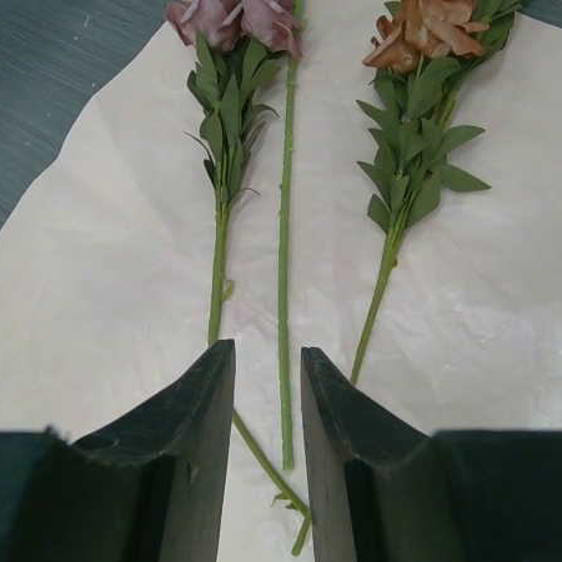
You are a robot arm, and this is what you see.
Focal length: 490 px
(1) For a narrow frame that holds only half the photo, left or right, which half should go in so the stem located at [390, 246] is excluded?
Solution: left
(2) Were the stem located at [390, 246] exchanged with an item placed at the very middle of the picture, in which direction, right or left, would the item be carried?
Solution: right
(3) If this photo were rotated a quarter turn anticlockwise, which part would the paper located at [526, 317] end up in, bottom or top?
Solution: top
